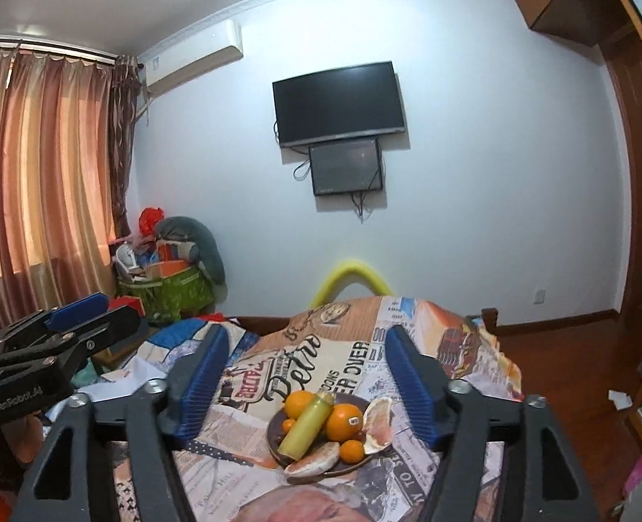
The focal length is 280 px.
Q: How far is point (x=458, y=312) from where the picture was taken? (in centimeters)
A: 161.3 centimeters.
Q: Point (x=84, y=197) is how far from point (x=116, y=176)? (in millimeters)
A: 380 millimeters.
